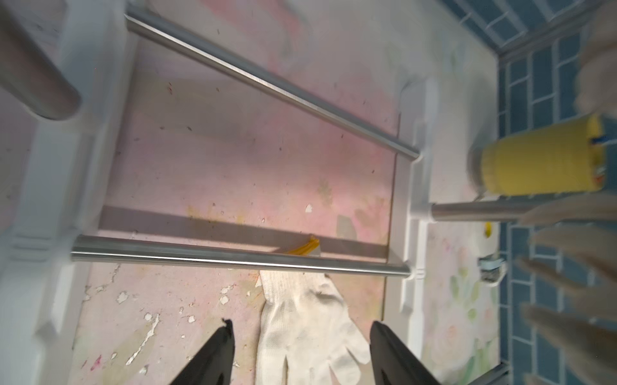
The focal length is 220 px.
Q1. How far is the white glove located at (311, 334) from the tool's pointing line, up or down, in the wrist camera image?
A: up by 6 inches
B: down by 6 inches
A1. B

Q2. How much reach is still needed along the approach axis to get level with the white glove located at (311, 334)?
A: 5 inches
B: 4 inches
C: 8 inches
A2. B

